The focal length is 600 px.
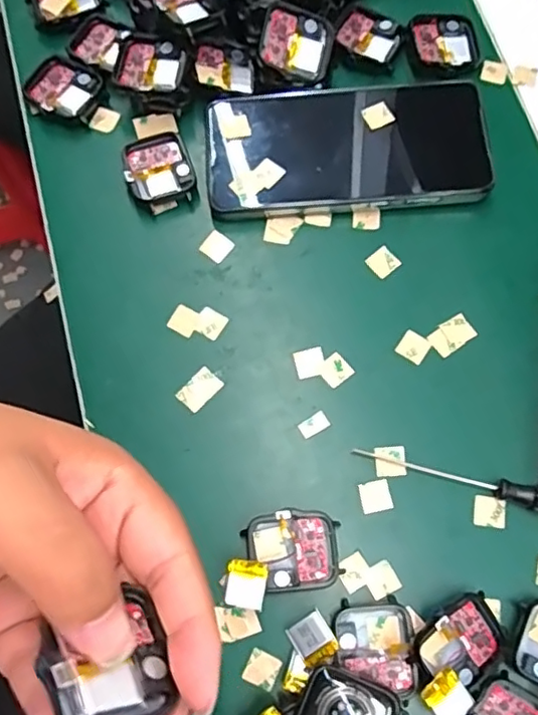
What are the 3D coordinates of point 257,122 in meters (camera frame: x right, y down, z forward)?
(-0.006, -0.138, 0.375)

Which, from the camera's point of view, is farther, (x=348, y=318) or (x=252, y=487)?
(x=348, y=318)

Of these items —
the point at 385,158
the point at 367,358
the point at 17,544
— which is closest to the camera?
the point at 17,544

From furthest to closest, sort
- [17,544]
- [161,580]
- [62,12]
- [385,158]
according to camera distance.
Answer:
[62,12], [385,158], [161,580], [17,544]

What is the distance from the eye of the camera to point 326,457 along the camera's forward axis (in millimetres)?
313

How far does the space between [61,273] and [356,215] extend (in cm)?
17.3

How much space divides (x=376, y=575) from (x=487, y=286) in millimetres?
173

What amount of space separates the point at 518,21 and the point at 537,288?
7.42 inches

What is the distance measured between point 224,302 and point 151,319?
1.66 inches

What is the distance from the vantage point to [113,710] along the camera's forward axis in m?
0.161

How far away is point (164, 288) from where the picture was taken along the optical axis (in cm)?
35.1

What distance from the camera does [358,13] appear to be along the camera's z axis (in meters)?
0.407

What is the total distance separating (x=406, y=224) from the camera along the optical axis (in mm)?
361

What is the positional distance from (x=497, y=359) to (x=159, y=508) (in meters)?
0.215

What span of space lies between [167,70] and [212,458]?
0.233 meters

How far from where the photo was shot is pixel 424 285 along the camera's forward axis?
0.348m

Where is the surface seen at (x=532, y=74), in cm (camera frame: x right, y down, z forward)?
(16.5, -17.6, 39.7)

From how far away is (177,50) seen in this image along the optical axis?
38.0 centimetres

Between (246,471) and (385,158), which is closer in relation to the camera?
(246,471)

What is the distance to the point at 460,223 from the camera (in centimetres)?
36.2

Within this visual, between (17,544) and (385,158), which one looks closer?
(17,544)

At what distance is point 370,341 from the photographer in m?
0.336

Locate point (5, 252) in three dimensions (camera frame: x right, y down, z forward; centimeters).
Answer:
(-49.4, -19.3, 116.7)
